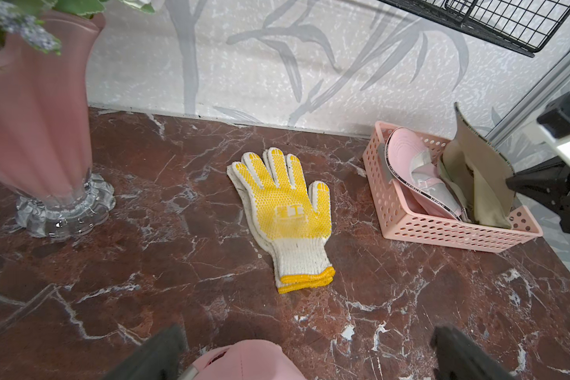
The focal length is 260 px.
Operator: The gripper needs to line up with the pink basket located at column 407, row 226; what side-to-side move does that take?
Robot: 16.2 cm to the right
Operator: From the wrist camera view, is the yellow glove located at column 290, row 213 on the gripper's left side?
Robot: yes
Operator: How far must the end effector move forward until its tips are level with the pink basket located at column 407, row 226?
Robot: 28.9 cm
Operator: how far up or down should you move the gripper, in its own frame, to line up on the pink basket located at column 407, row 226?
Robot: 14.8 cm down
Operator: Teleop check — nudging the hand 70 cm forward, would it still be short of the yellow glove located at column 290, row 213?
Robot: no
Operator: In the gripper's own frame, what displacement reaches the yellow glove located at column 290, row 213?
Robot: 2.4 cm to the left, then 12.2 cm down, then 28.4 cm forward
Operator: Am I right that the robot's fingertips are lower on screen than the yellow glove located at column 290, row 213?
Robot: yes
